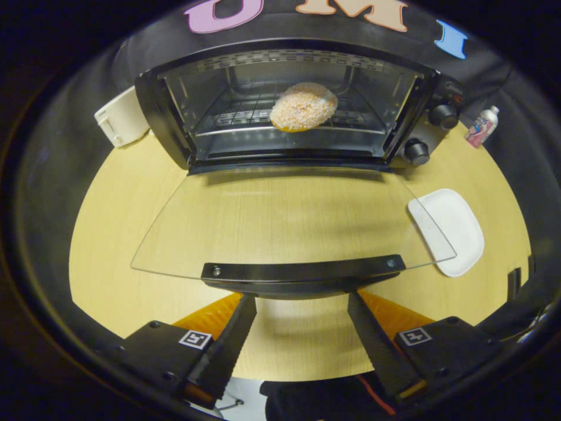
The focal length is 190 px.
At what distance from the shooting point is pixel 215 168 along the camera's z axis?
250 millimetres

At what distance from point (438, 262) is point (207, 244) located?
28.6 cm

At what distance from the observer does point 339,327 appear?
147 mm

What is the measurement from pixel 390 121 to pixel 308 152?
0.386 feet

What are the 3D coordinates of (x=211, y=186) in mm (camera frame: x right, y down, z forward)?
(-99, -39, 260)

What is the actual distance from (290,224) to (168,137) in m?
0.192

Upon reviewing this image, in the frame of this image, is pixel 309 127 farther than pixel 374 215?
No

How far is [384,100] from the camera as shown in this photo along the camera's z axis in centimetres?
18.6

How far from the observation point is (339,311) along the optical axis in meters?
0.159

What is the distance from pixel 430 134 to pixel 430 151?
35mm

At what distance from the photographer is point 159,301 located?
0.184 metres

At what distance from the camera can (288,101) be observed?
0.156m

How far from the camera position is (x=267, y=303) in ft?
0.577

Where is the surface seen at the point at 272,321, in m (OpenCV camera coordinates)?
(-0.012, 0.127, 0.162)

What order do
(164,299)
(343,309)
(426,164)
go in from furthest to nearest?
(426,164)
(164,299)
(343,309)

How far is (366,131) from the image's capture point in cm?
20.6

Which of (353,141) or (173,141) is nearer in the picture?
(173,141)
